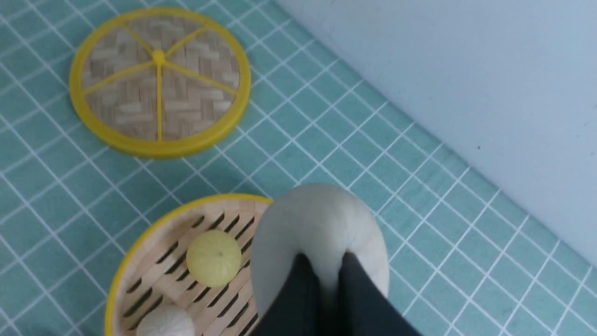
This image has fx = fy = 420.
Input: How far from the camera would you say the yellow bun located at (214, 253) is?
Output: roughly 422 millimetres
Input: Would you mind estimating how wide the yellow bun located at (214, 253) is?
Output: roughly 53 millimetres
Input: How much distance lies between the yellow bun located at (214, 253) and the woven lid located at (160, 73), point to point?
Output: roughly 254 millimetres
